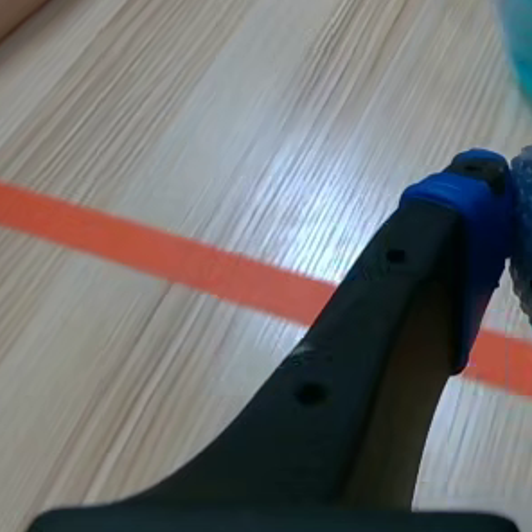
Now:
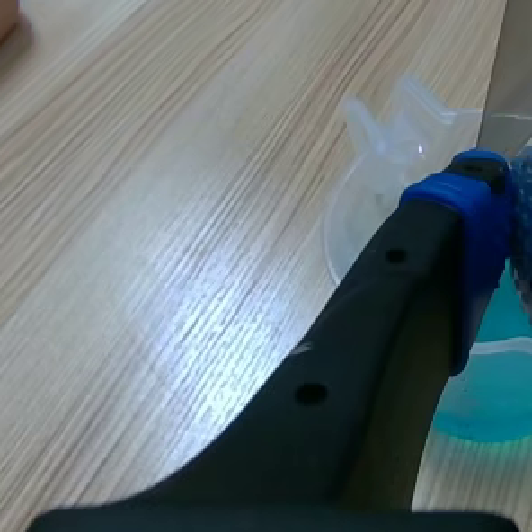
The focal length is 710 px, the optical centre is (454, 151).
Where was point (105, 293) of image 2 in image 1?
[276, 45]
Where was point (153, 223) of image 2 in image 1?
out of view
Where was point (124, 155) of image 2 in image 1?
out of view
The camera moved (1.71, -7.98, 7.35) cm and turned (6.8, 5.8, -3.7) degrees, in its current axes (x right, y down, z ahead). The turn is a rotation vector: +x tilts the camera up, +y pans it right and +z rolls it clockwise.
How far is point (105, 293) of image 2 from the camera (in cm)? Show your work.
In image 1: (276, 45)
Lens distortion: small
With the camera's turn undone = (276, 45) rotated by (-6.8, -5.8, 3.7) degrees = (205, 114)
Disparity in y = 114 - 293 = -179 px
Pixels from centre = 114 - 151 = -37 px
Depth = (focal length * move down - pixels from centre * move ahead) / disparity = (710 * (-7.98) - (-37) * 7.35) / (-179) = (-5665.8 - (-271.95)) / (-179) = -5393.85 / (-179) = 30.1 cm
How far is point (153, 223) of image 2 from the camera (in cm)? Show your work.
In image 1: out of view, so can't triangulate
Depth by eye ~ 32.1 cm
